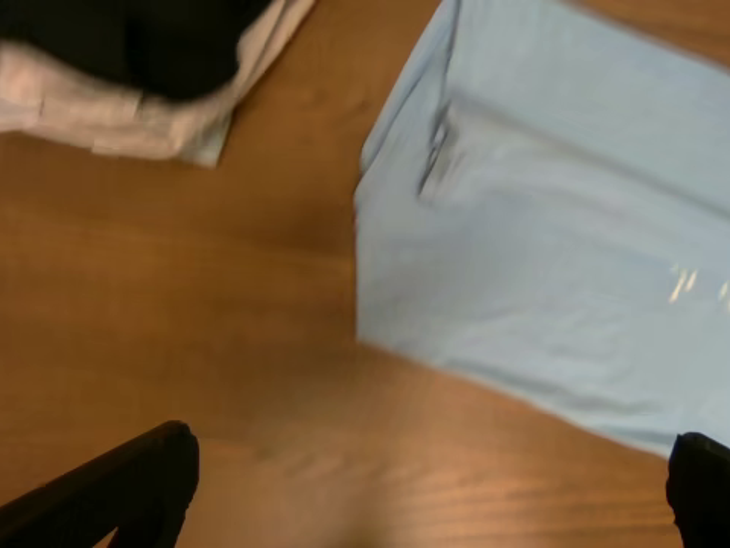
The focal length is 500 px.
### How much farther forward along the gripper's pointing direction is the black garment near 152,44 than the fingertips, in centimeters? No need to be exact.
It's 19 cm.

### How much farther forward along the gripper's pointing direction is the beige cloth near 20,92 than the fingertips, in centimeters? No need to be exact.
It's 23 cm.

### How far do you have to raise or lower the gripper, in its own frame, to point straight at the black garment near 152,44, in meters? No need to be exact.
It's 0.07 m up in the gripper's frame.

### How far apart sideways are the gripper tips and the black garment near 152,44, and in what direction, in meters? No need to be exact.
From here, 0.14 m to the left.

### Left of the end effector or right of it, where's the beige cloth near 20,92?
Left, as far as I can tell.

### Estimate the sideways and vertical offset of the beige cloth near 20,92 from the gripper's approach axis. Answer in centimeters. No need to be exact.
It's 24 cm to the left and 4 cm up in the gripper's frame.

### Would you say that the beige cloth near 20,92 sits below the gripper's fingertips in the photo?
No.

